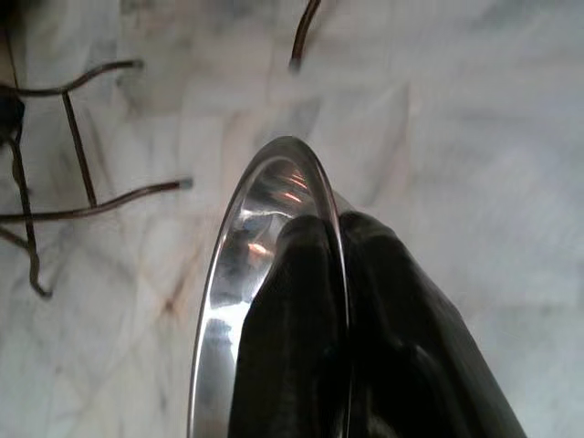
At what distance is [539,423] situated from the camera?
0.53 m

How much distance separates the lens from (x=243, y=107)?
34.35 inches

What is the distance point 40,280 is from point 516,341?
1.29 meters

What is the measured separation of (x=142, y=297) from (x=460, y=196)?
76.7cm

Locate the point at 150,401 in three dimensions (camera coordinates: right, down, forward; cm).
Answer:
(-34.0, 42.5, 85.7)

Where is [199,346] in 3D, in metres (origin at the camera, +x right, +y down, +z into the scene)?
(-0.056, 0.075, 0.215)

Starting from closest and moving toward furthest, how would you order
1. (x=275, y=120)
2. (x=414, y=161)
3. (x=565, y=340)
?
1. (x=565, y=340)
2. (x=414, y=161)
3. (x=275, y=120)

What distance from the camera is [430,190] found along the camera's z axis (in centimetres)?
64.7

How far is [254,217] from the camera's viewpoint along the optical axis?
19.8 cm

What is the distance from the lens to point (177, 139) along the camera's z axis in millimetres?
954

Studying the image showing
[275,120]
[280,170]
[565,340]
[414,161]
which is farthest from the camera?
[275,120]

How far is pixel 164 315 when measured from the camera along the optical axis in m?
0.88

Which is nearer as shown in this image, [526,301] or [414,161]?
[526,301]

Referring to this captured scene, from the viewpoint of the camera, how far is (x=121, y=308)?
951mm

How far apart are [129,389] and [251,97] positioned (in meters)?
0.77

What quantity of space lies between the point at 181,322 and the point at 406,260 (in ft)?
2.85

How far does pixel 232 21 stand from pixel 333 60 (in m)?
0.32

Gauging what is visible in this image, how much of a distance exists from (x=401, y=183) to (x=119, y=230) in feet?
2.49

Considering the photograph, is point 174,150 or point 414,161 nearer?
point 414,161

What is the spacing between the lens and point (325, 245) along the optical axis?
0.245 ft

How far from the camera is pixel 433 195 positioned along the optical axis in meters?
0.64

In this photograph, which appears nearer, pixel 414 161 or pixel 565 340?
pixel 565 340

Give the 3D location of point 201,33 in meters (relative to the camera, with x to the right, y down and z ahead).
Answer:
(-0.254, -0.504, 0.983)
